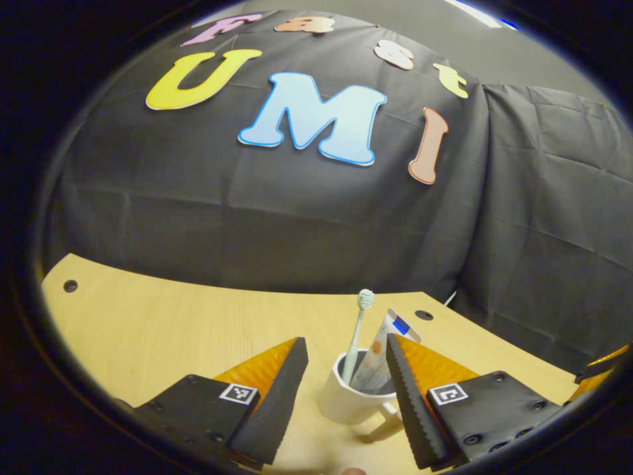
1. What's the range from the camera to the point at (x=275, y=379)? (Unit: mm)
Around 82 millimeters
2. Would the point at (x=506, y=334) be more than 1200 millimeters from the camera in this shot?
No
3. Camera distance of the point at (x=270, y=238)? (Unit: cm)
Around 61.7 centimeters
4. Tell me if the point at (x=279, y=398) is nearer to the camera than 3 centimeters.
No
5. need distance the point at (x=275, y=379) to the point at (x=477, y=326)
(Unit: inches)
Around 27.4 inches
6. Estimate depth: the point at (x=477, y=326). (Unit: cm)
Around 46.8 centimeters
